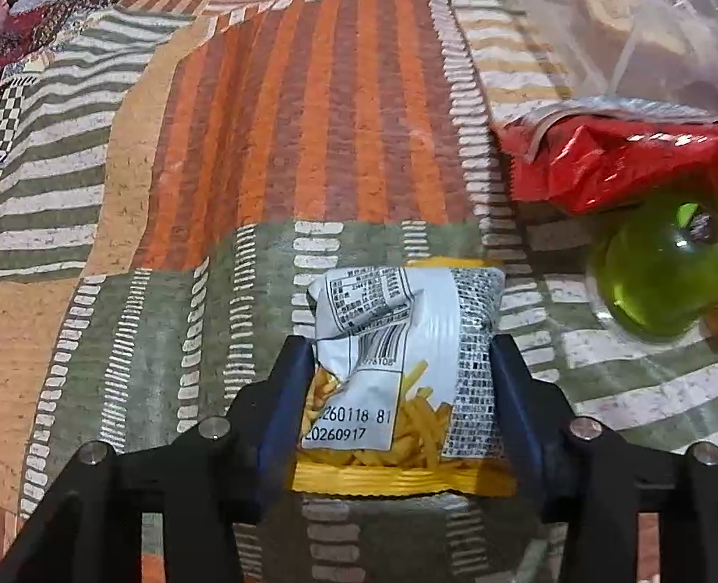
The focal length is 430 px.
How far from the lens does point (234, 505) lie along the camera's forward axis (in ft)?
0.23

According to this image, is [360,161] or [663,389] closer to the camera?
[663,389]

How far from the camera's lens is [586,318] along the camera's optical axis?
134 mm

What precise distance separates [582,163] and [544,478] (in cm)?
8.7

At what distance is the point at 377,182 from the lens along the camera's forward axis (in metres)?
0.17

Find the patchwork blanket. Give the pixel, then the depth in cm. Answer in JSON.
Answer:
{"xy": [290, 121], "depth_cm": 17.7}

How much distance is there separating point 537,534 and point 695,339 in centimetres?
9.1

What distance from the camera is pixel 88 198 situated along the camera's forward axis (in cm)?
20.9

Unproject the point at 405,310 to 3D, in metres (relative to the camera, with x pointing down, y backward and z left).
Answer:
(0.005, -0.117, -0.012)

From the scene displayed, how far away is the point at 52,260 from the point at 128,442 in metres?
0.12

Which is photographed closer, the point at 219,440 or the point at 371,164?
the point at 219,440

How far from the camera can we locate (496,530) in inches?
4.29

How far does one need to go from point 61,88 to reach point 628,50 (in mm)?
354

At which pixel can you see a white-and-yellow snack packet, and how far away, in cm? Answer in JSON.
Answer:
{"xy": [405, 358], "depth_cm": 11.0}

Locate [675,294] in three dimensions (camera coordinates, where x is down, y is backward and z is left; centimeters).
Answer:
(0.4, -11.2, -10.1)

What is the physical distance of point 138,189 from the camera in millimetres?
208

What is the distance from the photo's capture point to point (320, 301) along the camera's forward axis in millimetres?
127

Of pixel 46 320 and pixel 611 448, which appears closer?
pixel 611 448

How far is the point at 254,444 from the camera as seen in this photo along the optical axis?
0.08 meters
